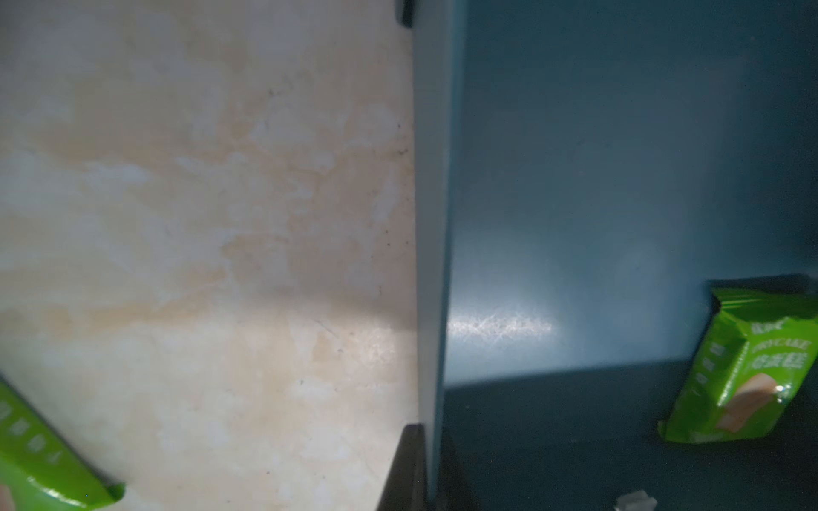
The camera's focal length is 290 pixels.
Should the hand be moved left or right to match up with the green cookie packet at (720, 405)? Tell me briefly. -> Looks like right.
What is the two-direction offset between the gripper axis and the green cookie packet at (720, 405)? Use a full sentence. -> Move the gripper 0.138 meters to the right and 0.023 meters down.
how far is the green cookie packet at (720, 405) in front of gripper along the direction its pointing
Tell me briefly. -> I'd say 0.024 meters.
